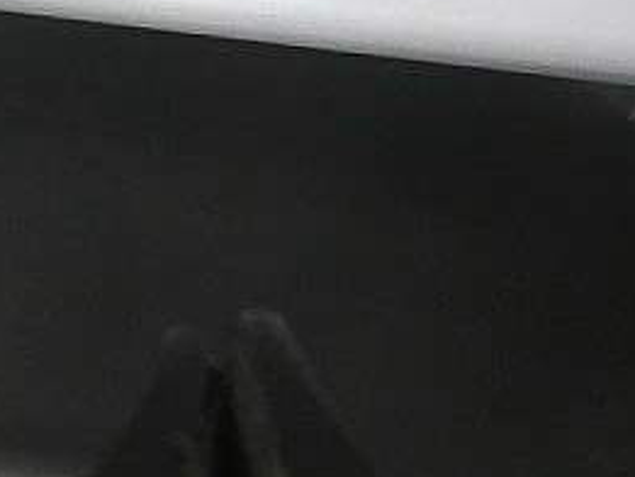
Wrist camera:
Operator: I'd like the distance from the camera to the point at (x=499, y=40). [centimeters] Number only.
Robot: 41.8
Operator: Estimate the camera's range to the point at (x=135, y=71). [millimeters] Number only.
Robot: 1205
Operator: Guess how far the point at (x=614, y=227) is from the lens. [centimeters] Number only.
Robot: 119.3
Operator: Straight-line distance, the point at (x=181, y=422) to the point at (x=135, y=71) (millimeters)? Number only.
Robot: 1140
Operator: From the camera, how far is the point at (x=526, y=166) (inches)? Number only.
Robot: 47.5
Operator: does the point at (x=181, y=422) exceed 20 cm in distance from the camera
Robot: No.
